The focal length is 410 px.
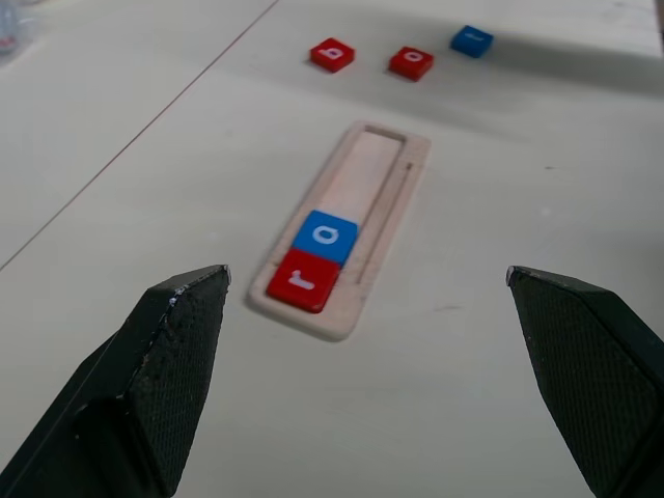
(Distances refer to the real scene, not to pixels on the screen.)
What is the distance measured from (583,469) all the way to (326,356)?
140mm

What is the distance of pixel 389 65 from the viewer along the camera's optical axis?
35.7cm

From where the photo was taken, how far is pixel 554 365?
0.269ft

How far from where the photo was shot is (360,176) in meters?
0.280

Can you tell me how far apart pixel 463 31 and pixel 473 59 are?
0.096 ft

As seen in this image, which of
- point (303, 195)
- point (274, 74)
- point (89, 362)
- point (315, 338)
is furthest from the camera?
point (274, 74)

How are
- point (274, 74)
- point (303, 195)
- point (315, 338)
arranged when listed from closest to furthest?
point (315, 338) < point (303, 195) < point (274, 74)

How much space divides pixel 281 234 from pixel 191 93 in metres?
0.164

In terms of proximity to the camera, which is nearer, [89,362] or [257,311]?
[89,362]

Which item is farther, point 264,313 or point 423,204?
point 423,204

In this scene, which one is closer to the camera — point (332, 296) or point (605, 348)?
point (605, 348)

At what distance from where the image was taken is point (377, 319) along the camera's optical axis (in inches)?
8.56

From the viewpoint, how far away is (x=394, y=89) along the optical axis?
34.3 centimetres

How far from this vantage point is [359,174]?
0.924ft

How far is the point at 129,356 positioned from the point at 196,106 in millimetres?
298

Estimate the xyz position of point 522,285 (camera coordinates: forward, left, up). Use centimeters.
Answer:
(9.7, -4.6, -0.8)

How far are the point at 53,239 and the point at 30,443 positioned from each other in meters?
0.227

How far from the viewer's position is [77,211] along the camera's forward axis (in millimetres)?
254

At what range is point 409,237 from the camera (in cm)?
25.2

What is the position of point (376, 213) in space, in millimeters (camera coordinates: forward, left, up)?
(262, -29, 24)

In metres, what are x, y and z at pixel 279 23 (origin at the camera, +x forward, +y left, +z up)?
(0.399, 0.049, 0.224)

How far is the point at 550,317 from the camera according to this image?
0.276ft

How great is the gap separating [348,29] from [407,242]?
25.9 cm
